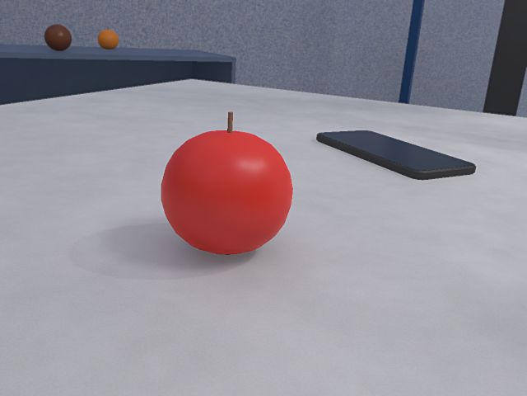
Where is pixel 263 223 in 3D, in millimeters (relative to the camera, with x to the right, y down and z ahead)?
(0, 12, 245)

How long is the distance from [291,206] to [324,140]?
0.202 metres

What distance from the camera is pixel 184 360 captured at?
0.605 ft

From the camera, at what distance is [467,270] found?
0.884 ft

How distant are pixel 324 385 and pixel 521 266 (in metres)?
0.158

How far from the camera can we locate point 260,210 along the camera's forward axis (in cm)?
24.1

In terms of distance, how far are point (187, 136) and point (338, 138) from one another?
155 millimetres

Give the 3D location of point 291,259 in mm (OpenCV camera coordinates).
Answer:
(15, 32, 269)

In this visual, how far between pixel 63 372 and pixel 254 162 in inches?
4.68

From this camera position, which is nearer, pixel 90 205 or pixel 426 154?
pixel 90 205

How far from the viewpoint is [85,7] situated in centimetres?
222.7

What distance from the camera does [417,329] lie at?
213 mm

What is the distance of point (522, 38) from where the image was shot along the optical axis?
205.2cm

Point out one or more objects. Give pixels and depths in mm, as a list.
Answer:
- phone [397, 154]: 474 mm

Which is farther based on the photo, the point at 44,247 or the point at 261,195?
the point at 44,247

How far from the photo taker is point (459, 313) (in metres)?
0.227

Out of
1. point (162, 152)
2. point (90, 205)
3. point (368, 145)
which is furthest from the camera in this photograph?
point (368, 145)

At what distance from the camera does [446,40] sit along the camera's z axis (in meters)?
3.437
